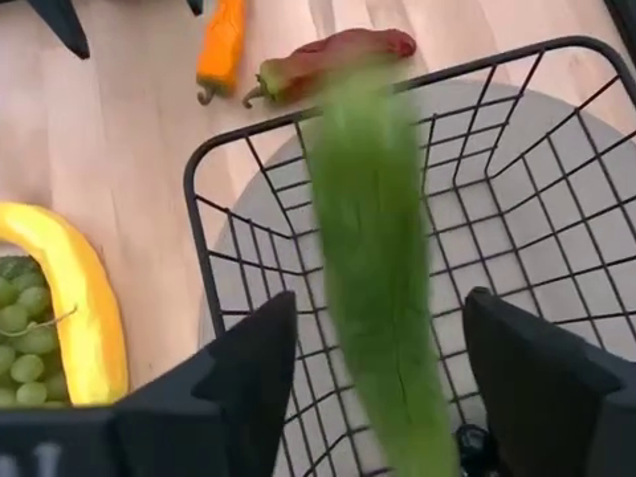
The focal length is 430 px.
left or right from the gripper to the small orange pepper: Left
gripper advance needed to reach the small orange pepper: 25.8 centimetres
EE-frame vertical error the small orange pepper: 7.7 centimetres up
